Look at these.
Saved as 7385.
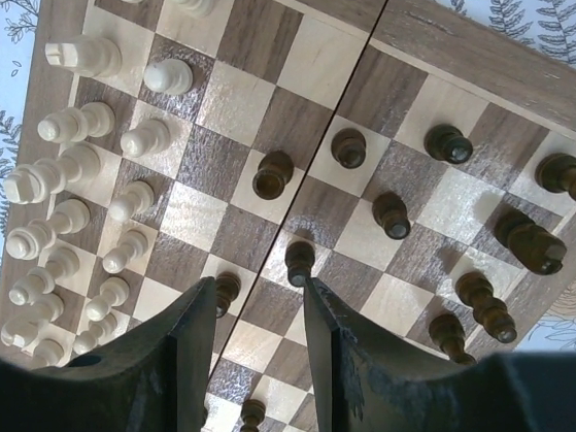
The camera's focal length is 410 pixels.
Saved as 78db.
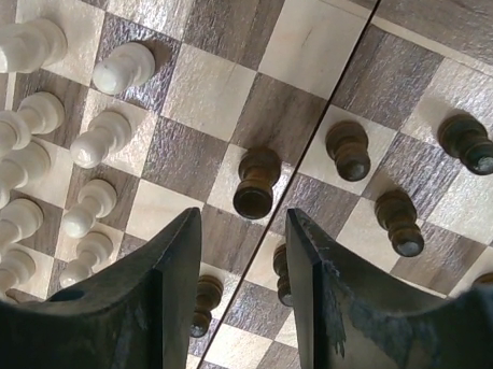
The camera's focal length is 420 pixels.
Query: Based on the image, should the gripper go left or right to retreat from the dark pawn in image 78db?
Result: left
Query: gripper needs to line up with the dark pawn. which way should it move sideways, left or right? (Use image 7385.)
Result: right
